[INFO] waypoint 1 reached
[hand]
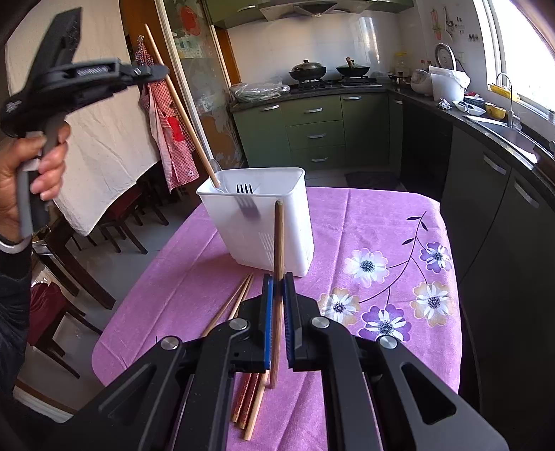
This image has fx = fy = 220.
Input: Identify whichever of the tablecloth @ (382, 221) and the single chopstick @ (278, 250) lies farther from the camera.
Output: the tablecloth
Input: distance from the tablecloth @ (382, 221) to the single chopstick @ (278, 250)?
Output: 32.1 cm
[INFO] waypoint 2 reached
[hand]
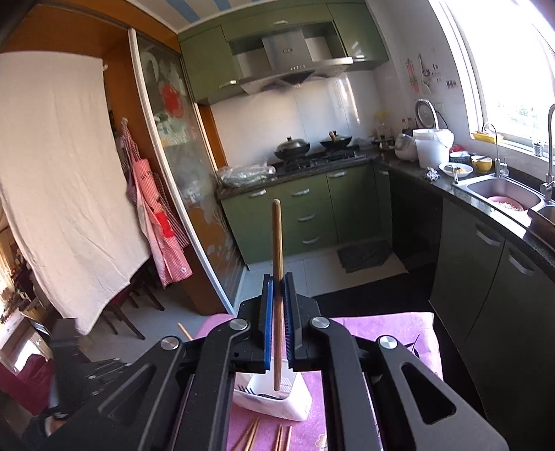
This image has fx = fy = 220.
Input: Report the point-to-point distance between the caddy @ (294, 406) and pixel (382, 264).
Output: 161.4 cm
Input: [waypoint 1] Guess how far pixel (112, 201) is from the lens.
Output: 87.0 cm
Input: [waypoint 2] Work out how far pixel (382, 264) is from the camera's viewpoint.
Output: 160.2 cm
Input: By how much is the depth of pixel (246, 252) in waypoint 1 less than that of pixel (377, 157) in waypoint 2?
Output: 116.0 cm
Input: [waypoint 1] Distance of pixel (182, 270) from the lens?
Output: 40.1 cm
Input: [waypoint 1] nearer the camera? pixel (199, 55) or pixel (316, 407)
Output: pixel (316, 407)
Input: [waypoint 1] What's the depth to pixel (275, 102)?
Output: 151.9 cm
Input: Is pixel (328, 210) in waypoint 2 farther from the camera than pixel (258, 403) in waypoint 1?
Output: yes
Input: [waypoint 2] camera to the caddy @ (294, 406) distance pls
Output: 21.7 cm
